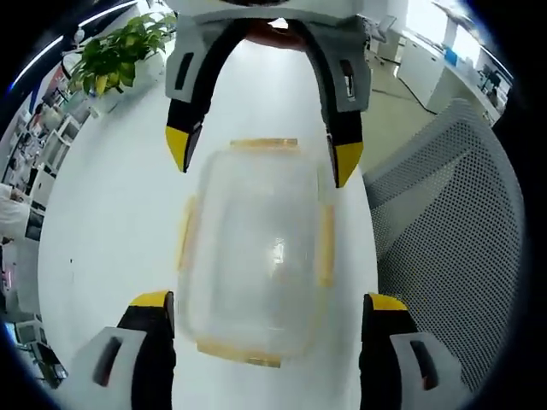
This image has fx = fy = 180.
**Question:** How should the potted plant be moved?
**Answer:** Lift it by its pot, keeping it upright.

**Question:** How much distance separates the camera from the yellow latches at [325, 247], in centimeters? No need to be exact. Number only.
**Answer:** 19

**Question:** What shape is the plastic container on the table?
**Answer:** It is a rectangle with rounded corners.

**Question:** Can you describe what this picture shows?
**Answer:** A wide-angle view of an office-like room shows robot grippers around a translucent plastic container on a white table, with a potted plant and a mesh chair nearby.

